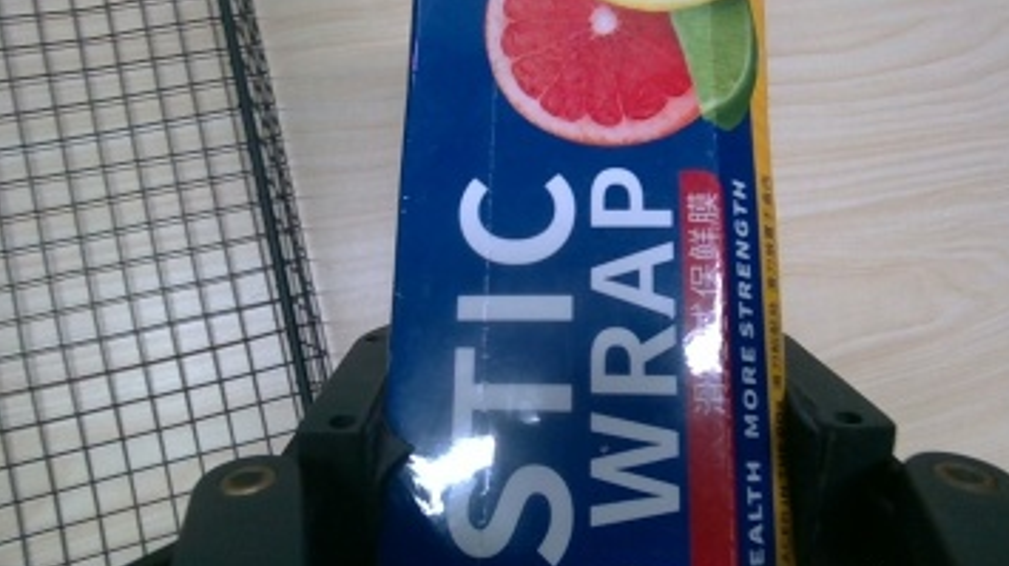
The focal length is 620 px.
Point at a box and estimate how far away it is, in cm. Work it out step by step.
Pixel: (581, 328)
Edges: (390, 327), (777, 327)
Apparent size = 777 - 390 = 387 px
True size ≈ 4.8 cm
Depth = focal length · true size / apparent size = 620 · 4.8 / 387 = 7.7 cm
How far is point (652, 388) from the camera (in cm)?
7.4
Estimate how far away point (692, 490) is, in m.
0.071
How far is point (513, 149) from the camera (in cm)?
8.0
